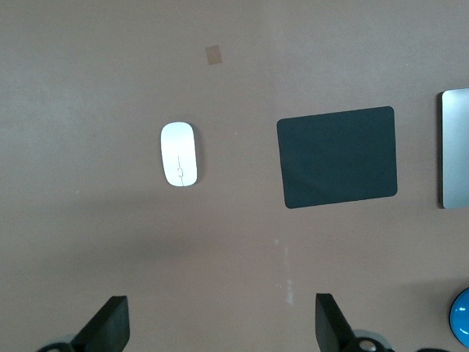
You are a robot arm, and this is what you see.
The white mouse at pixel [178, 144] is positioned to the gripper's left.
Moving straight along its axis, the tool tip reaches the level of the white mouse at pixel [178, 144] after 39.4 cm.
